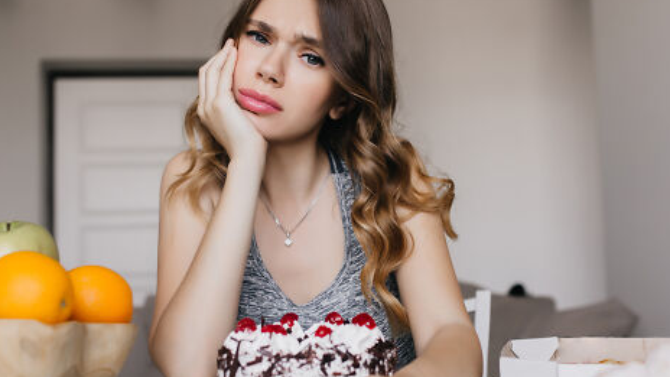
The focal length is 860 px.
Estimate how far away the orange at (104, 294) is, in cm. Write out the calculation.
Edges: (71, 297), (133, 296)
Actual size: about 6.6 cm
Apparent size = sqrt((133 - 71)^2 + (297 - 296)^2) = 62 px
Depth = focal length * actual size / apparent size = 860 * 6.6 / 62 = 91.5 cm
